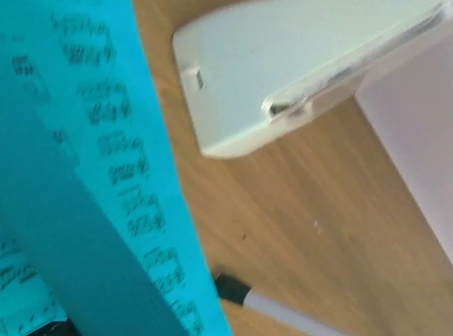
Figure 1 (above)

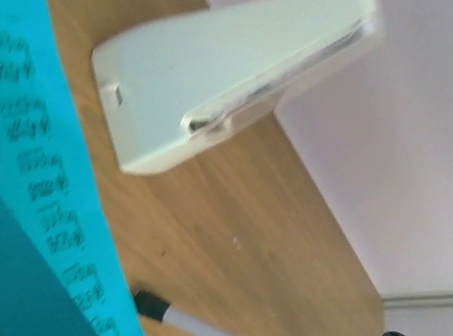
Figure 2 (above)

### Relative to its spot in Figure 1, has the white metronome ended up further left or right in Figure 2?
Left

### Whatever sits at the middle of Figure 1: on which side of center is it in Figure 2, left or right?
Left

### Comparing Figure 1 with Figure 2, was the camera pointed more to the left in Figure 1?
Yes

